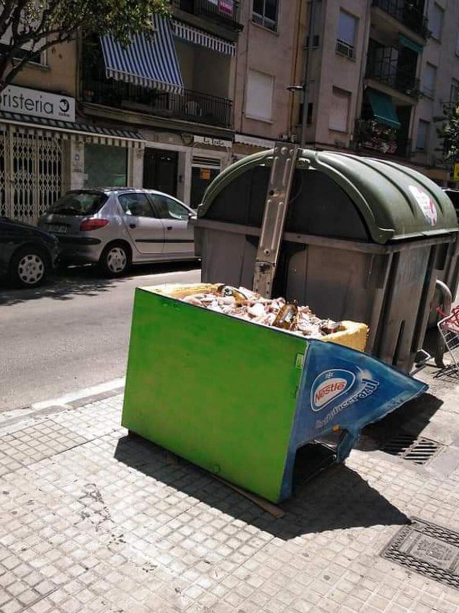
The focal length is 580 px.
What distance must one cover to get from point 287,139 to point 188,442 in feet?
68.0

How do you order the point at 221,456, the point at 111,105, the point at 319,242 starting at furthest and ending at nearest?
1. the point at 111,105
2. the point at 319,242
3. the point at 221,456

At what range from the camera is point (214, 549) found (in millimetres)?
2979

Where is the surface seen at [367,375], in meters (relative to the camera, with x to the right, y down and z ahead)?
(0.84, 0.42, 3.53)

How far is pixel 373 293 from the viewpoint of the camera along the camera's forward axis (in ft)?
14.1

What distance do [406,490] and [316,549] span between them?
99 centimetres

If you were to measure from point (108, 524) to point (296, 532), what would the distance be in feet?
3.34

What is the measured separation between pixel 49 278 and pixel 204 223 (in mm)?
5871

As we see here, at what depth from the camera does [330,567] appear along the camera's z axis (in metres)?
2.91

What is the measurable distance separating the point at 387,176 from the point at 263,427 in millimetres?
2571

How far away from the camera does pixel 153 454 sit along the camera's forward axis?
3.92 metres

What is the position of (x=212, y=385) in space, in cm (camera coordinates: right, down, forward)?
(-10, 48, 354)

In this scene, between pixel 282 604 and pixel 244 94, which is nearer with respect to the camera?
pixel 282 604

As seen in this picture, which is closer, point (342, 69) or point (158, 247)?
point (158, 247)

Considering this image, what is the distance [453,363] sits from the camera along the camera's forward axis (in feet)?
21.8

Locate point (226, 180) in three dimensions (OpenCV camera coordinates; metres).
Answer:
(-0.03, -1.06, 4.89)

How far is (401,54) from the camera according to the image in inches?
1304

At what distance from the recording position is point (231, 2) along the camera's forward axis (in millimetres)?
21354

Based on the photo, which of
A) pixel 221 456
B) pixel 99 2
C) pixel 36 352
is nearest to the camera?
pixel 221 456

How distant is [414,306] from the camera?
5237 millimetres

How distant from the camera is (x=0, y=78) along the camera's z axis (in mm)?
10705

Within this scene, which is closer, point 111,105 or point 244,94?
point 111,105

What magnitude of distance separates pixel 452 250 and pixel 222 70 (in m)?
17.6
